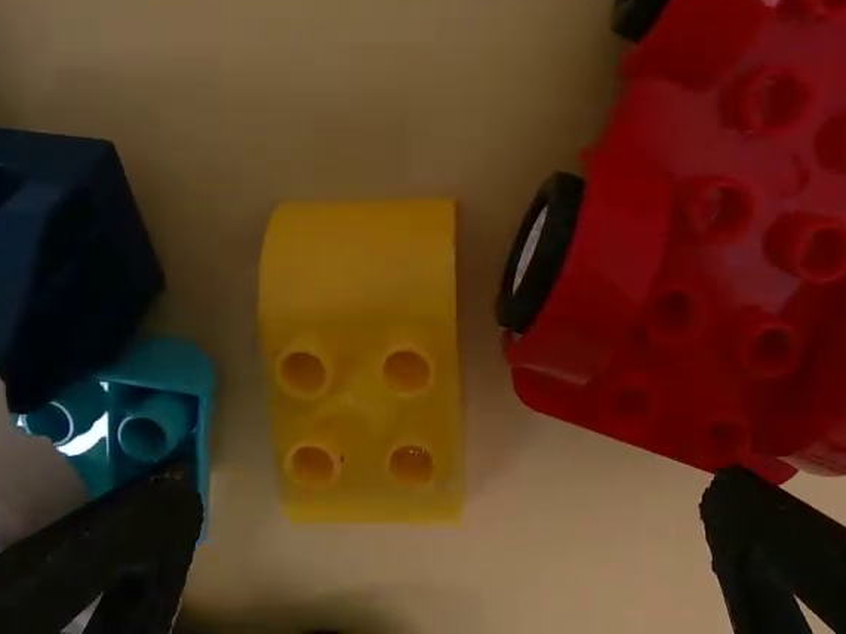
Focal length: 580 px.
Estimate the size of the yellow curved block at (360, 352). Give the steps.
True size ~ 5.6 cm
Edges: (355, 204), (366, 521)
Size in pixels = sqrt((366 - 355)**2 + (521 - 204)**2) = 317 px
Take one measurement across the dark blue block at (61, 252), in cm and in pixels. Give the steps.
True size ~ 3.7 cm
Edges: (61, 137), (61, 387)
Size in pixels = 387 - 137 = 250 px
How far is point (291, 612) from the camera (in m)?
0.133
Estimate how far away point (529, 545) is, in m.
0.125
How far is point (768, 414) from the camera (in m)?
0.092
